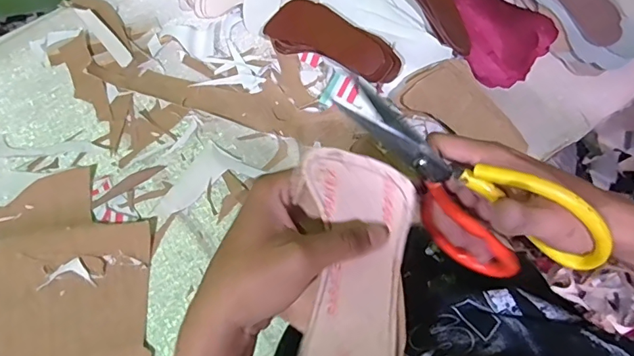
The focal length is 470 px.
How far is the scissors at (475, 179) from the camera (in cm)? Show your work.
Edges: (324, 93), (614, 249)
Actual size across the view ≈ 22.9 cm
Apparent size = √((614 − 324)² + (249 − 93)²) = 329 px
Distance = focal length × actual size / apparent size = 470 × 22.9 / 329 = 32.7 cm
